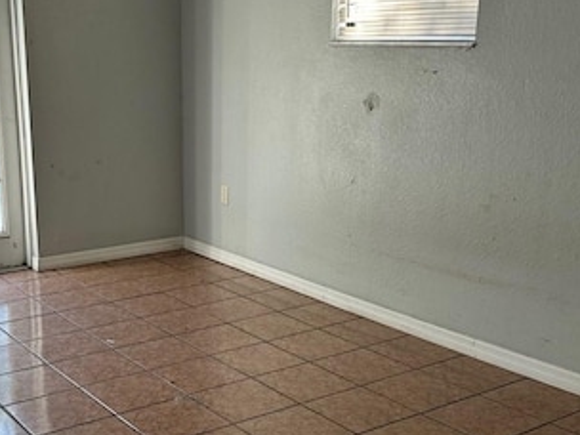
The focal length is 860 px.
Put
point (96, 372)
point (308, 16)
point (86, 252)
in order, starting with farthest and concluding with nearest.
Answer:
1. point (86, 252)
2. point (308, 16)
3. point (96, 372)

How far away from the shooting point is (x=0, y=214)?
194 inches

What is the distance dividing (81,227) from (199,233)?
2.52ft

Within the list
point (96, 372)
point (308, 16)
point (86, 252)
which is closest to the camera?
point (96, 372)

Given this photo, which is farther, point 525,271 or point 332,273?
point 332,273

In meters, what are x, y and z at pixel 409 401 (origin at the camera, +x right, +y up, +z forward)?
(0.45, -0.71, 3.31)

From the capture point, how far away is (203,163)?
17.4 ft

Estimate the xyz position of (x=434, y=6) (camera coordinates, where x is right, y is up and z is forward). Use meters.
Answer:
(0.60, 0.89, 3.79)

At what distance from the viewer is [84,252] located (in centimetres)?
516

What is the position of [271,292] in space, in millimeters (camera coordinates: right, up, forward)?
(-102, -412, 4669)

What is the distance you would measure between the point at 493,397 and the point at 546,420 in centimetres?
24

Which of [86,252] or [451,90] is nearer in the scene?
[451,90]

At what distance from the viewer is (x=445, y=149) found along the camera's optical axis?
12.4 ft

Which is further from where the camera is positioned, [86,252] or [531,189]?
[86,252]

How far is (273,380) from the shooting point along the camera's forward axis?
3.46m

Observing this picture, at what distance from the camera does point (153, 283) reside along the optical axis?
4790 millimetres

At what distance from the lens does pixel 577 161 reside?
3.31m

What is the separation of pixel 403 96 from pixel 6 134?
7.63 feet

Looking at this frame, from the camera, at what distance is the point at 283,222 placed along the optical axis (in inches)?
187

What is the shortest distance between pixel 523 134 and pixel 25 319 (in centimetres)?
243

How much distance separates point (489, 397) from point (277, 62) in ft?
6.97

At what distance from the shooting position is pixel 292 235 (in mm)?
4701

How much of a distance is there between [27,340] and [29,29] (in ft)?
6.08
